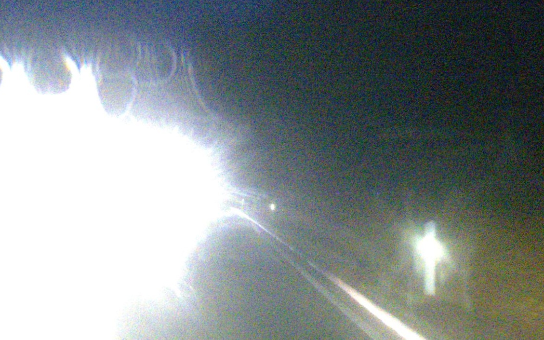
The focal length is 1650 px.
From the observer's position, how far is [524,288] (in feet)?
60.8

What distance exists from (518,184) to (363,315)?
9.74 metres

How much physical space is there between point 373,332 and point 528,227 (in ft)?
20.9

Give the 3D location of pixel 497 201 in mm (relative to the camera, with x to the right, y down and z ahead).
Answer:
(4006, 553, 29436)

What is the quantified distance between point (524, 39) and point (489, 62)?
122 inches

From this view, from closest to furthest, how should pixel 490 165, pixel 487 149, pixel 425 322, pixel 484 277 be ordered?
pixel 425 322 → pixel 484 277 → pixel 490 165 → pixel 487 149

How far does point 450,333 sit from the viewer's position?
16104mm

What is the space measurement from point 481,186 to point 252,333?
16.9 metres

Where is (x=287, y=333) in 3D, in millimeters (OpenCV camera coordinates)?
(163, 1672, 17015)

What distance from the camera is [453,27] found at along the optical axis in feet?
152

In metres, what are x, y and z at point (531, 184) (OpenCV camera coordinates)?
(4.44, 0.25, 28.39)

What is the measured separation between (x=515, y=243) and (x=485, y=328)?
6601mm

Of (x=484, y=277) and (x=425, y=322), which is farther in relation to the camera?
(x=484, y=277)

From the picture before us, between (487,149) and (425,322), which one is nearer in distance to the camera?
(425,322)

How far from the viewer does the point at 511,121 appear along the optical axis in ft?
120

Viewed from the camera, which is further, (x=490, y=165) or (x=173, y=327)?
(x=490, y=165)

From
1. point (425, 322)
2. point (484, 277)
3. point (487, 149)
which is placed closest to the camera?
point (425, 322)

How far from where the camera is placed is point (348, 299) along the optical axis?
23.1 m

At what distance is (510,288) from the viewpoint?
19.4 meters

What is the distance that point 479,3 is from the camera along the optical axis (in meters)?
39.8

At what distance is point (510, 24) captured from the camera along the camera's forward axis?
129 ft

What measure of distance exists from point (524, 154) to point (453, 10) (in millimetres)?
8798

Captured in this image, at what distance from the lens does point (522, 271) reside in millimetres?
19995
